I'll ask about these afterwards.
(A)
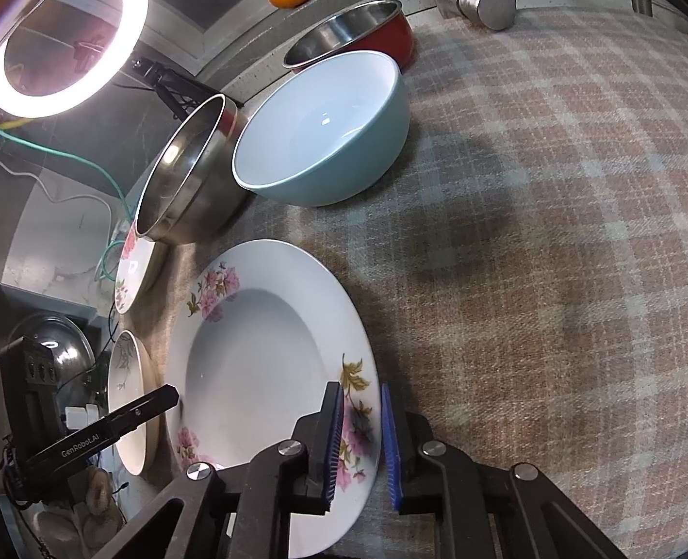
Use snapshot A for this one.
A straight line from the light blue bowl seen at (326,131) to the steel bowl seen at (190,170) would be 9.5 centimeters long.
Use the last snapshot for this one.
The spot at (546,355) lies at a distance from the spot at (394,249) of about 9.6 centimeters.
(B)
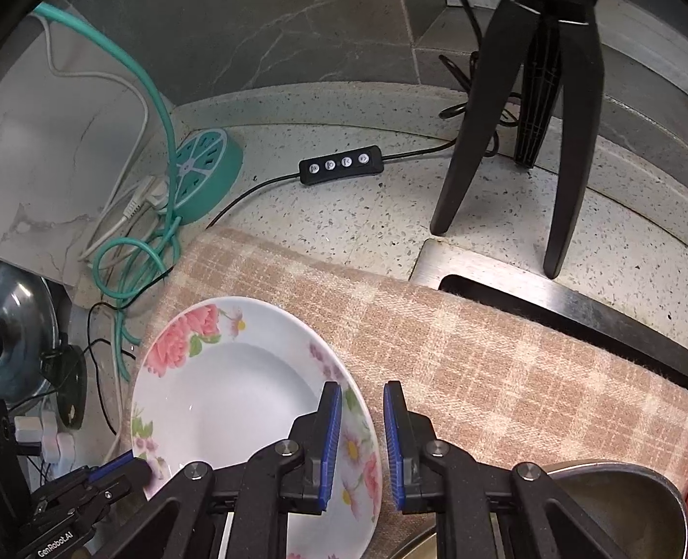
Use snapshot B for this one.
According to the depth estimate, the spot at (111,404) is 25.9 centimeters from the camera.
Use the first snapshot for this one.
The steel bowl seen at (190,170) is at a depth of 17.9 centimeters.
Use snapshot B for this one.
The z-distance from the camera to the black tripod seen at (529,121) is 13.6 centimeters.
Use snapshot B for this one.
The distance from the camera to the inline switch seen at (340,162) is 23.3 centimeters.
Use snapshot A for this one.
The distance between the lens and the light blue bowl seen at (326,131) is 18.1 centimeters.
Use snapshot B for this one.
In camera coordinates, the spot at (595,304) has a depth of 14.9 centimeters.
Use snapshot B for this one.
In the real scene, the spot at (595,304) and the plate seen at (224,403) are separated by 25.4 centimeters, point to point.
